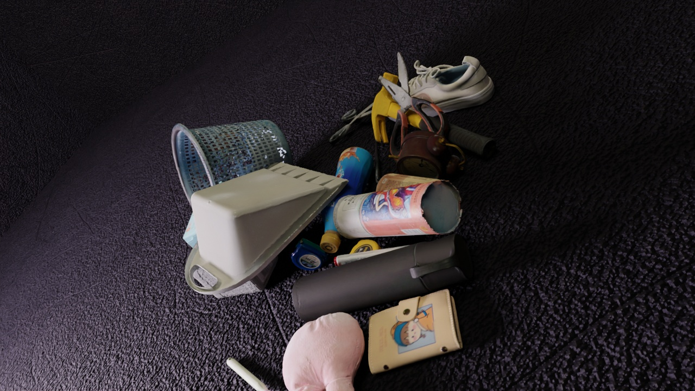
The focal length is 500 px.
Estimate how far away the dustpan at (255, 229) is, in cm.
85.4
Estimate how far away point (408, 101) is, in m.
0.867
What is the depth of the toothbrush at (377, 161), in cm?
94.8
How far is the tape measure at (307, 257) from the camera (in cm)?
80.8
